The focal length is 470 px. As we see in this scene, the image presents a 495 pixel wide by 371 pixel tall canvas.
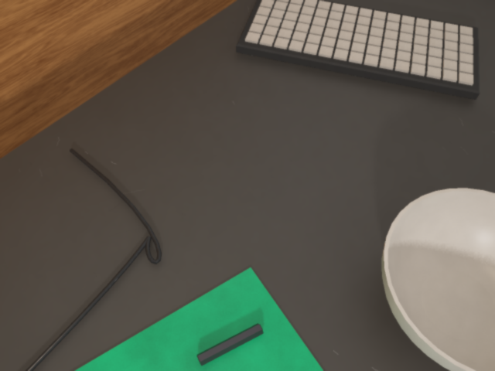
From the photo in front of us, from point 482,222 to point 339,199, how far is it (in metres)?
0.132

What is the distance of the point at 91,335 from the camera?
392 mm

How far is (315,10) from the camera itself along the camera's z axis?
2.088 ft

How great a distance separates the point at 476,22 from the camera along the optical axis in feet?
2.139

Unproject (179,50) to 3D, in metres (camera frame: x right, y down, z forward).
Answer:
(-0.089, -0.175, 0.603)

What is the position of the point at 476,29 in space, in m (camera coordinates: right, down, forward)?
(0.304, -0.207, 0.620)

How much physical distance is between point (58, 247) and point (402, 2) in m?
0.568

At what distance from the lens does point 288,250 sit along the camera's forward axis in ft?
1.449

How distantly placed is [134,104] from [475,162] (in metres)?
0.389

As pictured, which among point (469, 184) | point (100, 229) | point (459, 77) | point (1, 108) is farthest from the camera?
point (1, 108)

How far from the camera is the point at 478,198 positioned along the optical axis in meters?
0.410

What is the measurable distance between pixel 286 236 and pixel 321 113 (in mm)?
171

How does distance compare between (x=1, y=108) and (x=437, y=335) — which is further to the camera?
(x=1, y=108)

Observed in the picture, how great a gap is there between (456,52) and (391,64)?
91 millimetres

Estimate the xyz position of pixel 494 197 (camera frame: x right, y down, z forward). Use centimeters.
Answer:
(21.4, 1.0, 40.4)

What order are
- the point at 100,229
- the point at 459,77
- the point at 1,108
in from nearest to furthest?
1. the point at 100,229
2. the point at 459,77
3. the point at 1,108

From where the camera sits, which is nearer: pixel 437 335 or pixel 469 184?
pixel 437 335

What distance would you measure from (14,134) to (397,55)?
575 mm

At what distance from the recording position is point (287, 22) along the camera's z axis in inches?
24.23

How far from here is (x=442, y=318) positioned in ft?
1.322

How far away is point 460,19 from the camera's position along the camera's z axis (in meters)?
0.655

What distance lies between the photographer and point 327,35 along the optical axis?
602 millimetres
